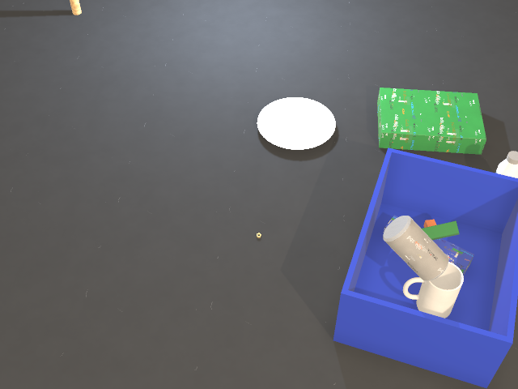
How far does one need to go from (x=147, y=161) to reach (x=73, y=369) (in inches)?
22.50

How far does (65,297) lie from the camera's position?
1356 mm

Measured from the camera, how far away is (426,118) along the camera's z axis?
1.649 metres

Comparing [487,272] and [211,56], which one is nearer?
[487,272]

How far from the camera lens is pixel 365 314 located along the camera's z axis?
3.868 ft

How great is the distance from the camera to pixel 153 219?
1.498 m

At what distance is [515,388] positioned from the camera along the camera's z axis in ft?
3.989

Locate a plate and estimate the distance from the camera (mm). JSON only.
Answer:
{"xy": [296, 123], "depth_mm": 1713}

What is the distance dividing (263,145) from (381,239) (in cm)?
40.8

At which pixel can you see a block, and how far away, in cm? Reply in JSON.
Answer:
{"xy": [442, 230], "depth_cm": 137.7}

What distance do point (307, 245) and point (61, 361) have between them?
0.571 m

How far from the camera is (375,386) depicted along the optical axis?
1.219 m

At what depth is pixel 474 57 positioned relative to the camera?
6.278 ft

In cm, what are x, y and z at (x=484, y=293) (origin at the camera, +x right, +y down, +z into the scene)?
(47.4, 20.9, 135.4)

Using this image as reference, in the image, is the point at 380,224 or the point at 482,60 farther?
the point at 482,60

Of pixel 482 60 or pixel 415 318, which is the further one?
pixel 482 60

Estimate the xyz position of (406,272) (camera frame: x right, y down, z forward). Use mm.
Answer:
(319, 169, 1391)

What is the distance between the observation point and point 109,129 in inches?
67.18

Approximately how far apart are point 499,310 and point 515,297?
89mm
